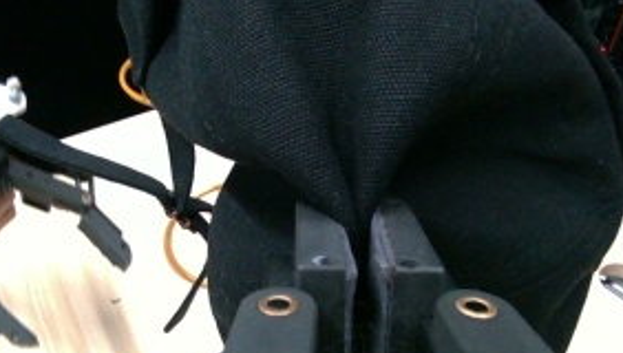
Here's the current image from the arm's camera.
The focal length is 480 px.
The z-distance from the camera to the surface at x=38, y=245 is 466 millimeters.
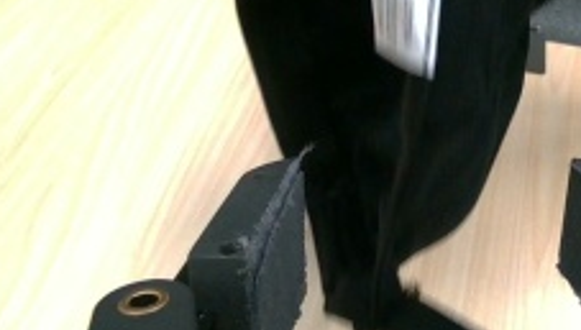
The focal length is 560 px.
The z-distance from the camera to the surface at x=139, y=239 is 350 millimeters.
